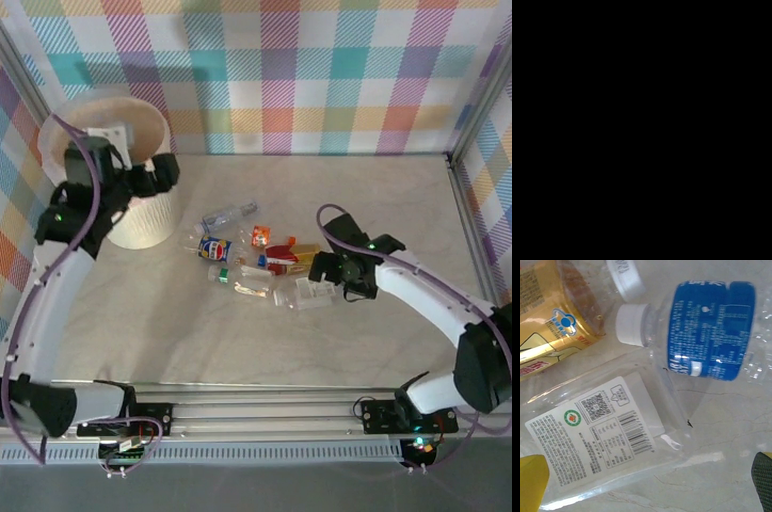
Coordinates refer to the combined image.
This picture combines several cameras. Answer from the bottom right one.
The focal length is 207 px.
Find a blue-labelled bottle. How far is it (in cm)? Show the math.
Position in the image: (712, 328)
Endpoints: (716, 379), (717, 282)
Size in pixels = √((717 - 716)² + (379 - 282)²) = 97 px
Physical size ≈ 5.9 cm
Distance from the camera = focal length × physical size / size in pixels = 207 × 5.9 / 97 = 12.6 cm
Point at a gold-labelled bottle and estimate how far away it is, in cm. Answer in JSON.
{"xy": [539, 302], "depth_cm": 12.4}
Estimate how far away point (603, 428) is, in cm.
14.4
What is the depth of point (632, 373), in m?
0.138
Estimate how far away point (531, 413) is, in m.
0.154
